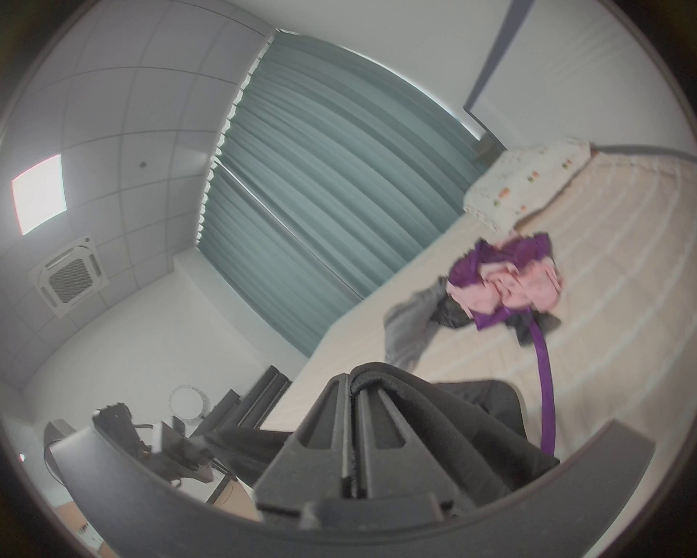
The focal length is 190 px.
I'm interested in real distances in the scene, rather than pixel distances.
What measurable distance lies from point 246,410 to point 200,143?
3294mm

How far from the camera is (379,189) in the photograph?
4.729ft

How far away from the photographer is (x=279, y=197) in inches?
70.02

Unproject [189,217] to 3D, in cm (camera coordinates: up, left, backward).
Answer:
(92.2, 235.9, -220.0)

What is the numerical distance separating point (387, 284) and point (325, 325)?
4.364 ft

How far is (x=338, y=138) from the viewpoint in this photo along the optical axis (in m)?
1.342

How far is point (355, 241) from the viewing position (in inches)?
67.95

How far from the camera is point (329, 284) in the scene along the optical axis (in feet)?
6.744

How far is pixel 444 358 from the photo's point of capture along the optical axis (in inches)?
15.32

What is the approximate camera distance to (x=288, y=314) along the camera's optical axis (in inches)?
100.41

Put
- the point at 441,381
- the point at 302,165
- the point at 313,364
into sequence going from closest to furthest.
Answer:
the point at 441,381, the point at 313,364, the point at 302,165

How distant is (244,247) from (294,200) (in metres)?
1.076

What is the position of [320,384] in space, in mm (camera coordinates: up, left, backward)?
(-514, 134, -850)

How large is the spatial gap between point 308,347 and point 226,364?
4.250 ft

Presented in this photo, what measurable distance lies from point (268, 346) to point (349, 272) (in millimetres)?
1806

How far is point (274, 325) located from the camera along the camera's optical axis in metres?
2.819

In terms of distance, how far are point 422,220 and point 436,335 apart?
1.212m

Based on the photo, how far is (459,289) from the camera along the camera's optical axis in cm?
41.2

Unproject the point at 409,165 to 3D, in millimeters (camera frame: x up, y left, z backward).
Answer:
(880, -476, -1275)

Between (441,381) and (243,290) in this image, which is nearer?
(441,381)

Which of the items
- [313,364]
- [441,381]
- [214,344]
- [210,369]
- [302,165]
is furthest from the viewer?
[214,344]

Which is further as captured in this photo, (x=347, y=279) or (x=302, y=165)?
(x=347, y=279)

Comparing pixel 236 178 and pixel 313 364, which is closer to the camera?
pixel 313 364
